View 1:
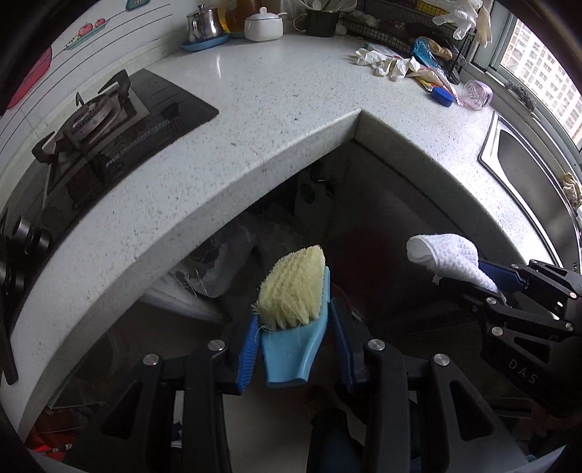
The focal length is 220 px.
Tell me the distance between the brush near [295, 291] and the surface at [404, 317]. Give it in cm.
around 53.2 cm

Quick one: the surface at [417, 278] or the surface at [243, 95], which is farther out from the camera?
the surface at [417, 278]

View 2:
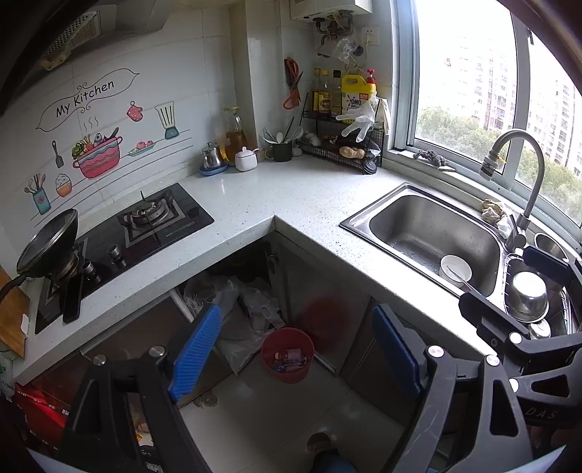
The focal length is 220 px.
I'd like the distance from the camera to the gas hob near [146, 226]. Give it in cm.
around 56.3 cm

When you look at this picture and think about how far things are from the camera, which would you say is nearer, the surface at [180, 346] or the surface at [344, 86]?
the surface at [180, 346]

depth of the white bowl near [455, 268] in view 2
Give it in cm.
around 55.8 cm

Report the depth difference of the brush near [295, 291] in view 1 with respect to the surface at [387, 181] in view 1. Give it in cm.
around -16.7 cm

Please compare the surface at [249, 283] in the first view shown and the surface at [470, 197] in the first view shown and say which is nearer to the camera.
the surface at [470, 197] in the first view shown

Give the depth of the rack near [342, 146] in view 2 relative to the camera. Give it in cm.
around 79.4 cm

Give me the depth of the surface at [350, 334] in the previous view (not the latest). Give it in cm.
around 7.9 cm

